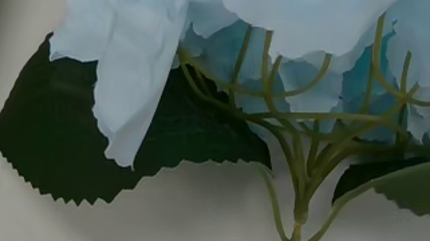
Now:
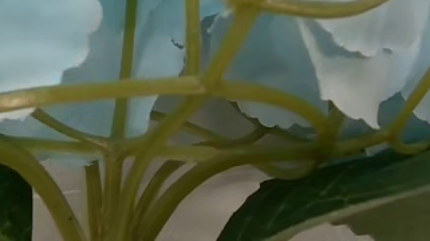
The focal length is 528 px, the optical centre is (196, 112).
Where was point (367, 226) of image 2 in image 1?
[394, 196]
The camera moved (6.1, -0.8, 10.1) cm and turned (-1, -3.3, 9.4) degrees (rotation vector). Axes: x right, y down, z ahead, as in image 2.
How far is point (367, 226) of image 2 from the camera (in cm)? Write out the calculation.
Match in image 1: (394, 196)
Lens distortion: small
Without the rotation = (394, 196) rotated by (1, 3.3, -9.4) degrees = (440, 152)
Disparity in y = 152 - 226 = -74 px
Pixels from centre = 152 - 112 = 40 px
Depth = (focal length * move down - pixels from centre * move ahead) / disparity = (528 * (-0.8) - 40 * 10.1) / (-74) = (-422.4 - 404) / (-74) = -826.4 / (-74) = 11.2 cm
